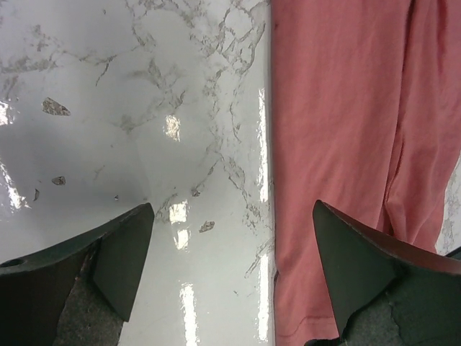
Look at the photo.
> Lateral offset, tool tip to the cloth near 367,70 (cm)? A rough figure will do. Reply in plain English.
To line the gripper up with the cloth near 367,70, it needs to move 10 centimetres to the right.
> How much approach distance remains between the fingertips and the cloth near 367,70 (cm)? A rough figure will do. Reply in plain English.
Measured along the approach axis, the fingertips are short of the cloth near 367,70 by 12 centimetres.
